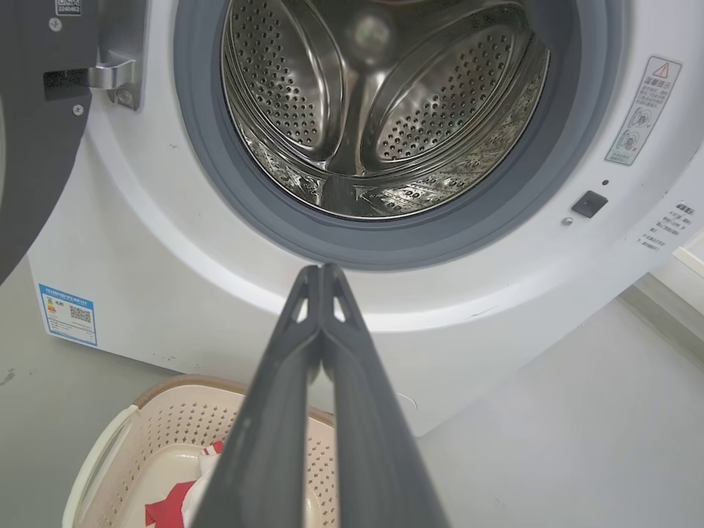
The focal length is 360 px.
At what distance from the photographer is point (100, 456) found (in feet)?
0.989

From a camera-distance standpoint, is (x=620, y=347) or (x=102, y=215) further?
(x=620, y=347)

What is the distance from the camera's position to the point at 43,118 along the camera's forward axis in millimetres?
213

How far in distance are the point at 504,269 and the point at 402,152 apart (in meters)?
0.403

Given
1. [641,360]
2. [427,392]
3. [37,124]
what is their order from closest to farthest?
[37,124] → [427,392] → [641,360]

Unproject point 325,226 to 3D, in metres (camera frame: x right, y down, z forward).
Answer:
(-0.030, -0.043, 0.412)

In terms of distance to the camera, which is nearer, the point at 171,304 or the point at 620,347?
the point at 171,304

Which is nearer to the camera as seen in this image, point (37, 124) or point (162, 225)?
point (37, 124)

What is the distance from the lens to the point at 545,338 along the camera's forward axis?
1.438 feet

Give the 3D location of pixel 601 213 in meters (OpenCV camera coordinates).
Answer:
(0.230, -0.047, 0.343)

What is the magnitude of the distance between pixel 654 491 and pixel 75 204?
1.164 metres

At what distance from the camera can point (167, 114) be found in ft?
0.965

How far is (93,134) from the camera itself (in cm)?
28.8

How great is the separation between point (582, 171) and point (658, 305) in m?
1.510

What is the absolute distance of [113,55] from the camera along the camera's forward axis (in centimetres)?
25.6

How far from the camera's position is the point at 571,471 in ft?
2.429

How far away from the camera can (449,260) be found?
1.281 ft

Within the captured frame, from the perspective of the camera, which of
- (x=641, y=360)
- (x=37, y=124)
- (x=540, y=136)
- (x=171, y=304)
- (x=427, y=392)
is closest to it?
(x=37, y=124)

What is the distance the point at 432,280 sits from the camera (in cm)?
40.9

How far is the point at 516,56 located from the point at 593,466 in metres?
0.820

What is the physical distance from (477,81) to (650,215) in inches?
16.65

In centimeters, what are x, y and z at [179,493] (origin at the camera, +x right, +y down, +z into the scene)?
(-21.2, 28.2, 42.9)

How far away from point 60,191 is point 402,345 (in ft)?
1.238
